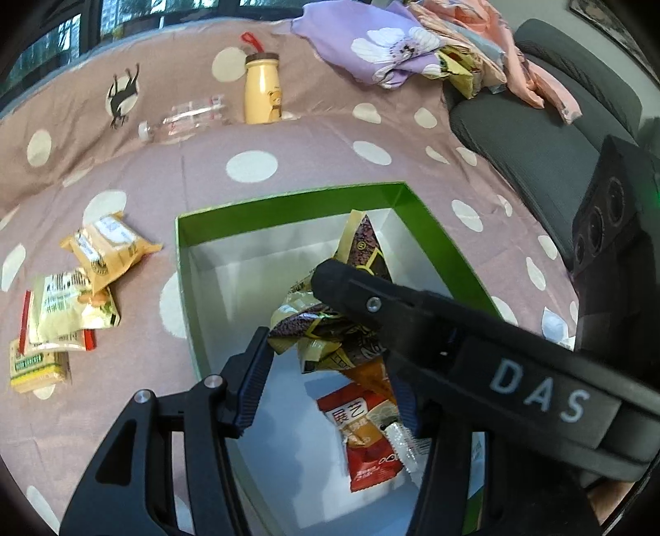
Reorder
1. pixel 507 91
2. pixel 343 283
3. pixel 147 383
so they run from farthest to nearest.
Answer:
pixel 507 91 → pixel 147 383 → pixel 343 283

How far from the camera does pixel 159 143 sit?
0.975 ft

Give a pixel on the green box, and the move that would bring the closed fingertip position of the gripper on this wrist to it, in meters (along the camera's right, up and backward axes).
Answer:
[289,206], offset (-0.032, 0.083, -0.059)

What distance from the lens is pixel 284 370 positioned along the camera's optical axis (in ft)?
0.58

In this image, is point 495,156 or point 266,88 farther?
point 495,156

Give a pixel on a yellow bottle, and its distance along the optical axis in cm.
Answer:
(263,93), 34.0 cm

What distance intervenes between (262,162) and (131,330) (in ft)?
0.83

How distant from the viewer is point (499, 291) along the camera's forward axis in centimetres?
28.9

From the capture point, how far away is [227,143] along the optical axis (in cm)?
31.9

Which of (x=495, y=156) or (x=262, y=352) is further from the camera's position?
(x=495, y=156)

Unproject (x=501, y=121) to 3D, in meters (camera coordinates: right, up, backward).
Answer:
(0.470, 0.409, -0.490)

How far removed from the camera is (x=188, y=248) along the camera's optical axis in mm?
170

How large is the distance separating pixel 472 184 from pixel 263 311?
0.48 meters

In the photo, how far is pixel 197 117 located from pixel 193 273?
315mm

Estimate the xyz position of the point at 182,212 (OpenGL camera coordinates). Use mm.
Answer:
(-160, 61, -234)

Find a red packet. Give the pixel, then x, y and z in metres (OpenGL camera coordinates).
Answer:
[367, 450], at (0.025, -0.121, -0.137)

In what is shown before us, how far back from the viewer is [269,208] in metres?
0.18

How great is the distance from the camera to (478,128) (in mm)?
536

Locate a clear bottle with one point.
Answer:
[186, 120]

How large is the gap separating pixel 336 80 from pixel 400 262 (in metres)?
0.40

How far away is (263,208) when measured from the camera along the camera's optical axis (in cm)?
17.9

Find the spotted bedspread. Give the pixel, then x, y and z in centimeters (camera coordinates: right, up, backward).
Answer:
(289, 140), at (-6.4, 19.7, -34.8)
